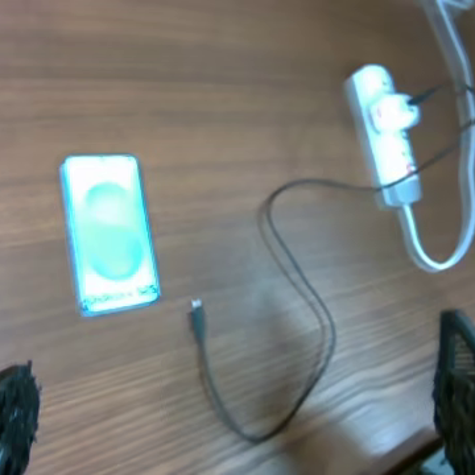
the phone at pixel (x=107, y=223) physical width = 7.4 centimeters
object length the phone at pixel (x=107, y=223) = 14.8 centimeters
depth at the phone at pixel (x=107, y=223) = 39.9 centimeters
